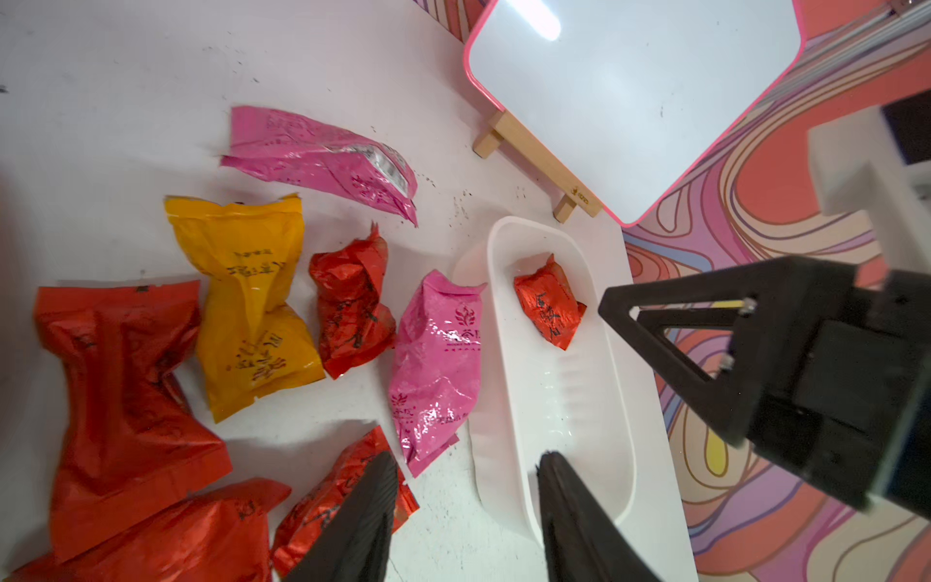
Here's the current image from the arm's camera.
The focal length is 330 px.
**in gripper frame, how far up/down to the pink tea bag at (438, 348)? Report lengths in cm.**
3.5 centimetres down

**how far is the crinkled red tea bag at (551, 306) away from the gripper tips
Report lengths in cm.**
27.0 centimetres

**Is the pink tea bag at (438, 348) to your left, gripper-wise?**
yes

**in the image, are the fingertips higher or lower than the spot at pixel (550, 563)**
higher

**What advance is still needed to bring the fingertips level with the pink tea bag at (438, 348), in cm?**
10.2 centimetres

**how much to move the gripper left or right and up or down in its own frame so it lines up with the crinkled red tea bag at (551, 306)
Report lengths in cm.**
9.0 centimetres to the right, 8.7 centimetres down

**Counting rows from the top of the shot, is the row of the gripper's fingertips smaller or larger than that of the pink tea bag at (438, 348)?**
larger

